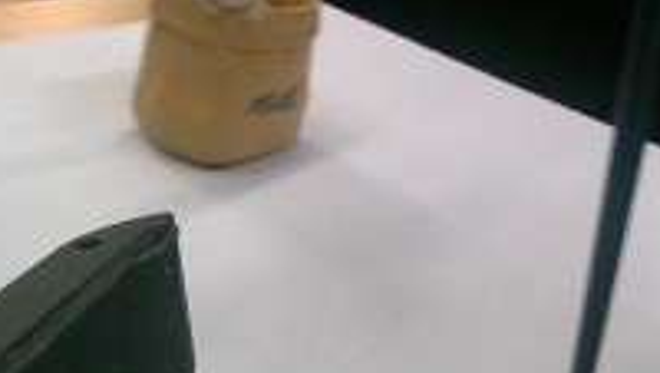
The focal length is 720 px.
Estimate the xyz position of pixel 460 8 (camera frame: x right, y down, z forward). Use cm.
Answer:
(19.0, -25.7, 102.9)

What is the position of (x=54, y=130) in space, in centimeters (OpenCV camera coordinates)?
(-12.5, -2.5, 36.3)

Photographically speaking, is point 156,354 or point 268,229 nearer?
point 156,354

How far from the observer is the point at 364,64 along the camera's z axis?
51.5 centimetres

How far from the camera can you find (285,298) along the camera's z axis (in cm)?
27.9

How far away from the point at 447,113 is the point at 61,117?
0.723ft

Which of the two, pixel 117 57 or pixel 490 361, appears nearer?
pixel 490 361

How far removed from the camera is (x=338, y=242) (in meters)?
0.32

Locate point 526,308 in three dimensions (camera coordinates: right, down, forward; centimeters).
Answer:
(8.4, 5.2, 29.5)

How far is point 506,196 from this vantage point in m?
0.38

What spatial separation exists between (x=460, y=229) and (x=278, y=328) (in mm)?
117

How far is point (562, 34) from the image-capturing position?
898 mm

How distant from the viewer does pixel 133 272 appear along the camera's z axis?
0.277 ft

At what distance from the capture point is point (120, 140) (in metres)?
0.36

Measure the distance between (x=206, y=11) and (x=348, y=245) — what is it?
117 mm

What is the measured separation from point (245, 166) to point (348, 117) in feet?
0.31

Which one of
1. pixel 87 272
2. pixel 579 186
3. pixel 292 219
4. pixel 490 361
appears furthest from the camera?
pixel 579 186

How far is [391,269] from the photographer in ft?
1.00

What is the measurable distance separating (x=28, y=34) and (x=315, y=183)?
0.25 meters

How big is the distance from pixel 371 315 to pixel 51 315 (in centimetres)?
21.2

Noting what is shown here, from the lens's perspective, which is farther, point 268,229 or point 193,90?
point 193,90

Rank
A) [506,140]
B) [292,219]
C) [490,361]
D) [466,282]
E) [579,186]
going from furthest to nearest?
[506,140] → [579,186] → [292,219] → [466,282] → [490,361]

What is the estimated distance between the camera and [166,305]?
9.2 cm
